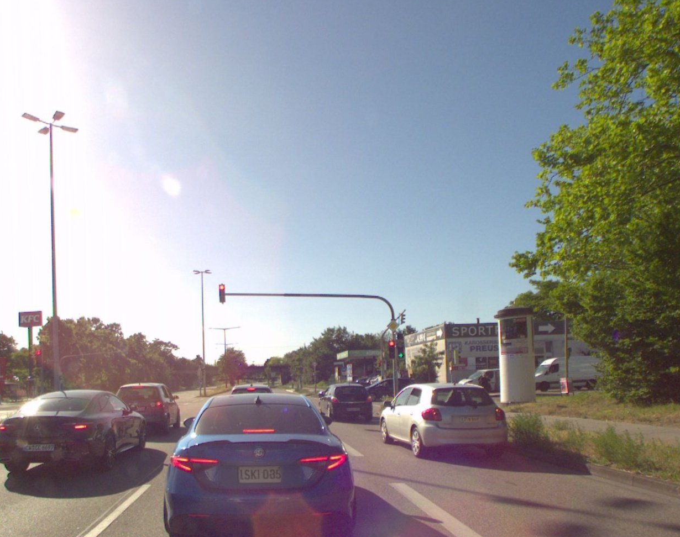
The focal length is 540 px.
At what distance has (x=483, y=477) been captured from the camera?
8.51 m

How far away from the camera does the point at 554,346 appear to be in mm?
58844

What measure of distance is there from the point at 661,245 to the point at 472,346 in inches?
1688

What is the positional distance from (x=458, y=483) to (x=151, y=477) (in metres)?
4.76

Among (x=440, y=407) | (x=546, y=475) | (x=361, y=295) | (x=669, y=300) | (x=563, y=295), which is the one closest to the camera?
(x=546, y=475)

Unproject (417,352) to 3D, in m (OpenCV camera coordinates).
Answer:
(8.82, 10.26, 66.86)

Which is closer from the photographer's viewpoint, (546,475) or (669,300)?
(546,475)

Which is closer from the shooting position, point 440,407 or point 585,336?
point 440,407

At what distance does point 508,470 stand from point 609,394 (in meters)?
9.73

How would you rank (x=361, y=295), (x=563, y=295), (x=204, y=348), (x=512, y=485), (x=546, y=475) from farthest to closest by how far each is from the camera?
(x=204, y=348)
(x=361, y=295)
(x=563, y=295)
(x=546, y=475)
(x=512, y=485)

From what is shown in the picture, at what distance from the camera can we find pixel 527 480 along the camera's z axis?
27.2 ft

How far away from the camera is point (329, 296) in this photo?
25326 millimetres

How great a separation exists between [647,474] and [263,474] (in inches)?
248

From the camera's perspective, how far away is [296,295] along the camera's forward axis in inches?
986

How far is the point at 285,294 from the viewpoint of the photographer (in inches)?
984

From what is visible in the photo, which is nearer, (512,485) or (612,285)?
(512,485)

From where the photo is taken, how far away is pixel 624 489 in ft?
25.3

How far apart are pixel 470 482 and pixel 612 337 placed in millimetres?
11976

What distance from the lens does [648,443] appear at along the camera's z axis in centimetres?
1015

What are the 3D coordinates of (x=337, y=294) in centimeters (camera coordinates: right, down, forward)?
(-31, 124, 2539)

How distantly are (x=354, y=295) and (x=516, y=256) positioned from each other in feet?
25.3

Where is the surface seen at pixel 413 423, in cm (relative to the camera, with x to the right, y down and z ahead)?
(144, 313, 1097)

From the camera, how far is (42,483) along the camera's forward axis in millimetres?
7213
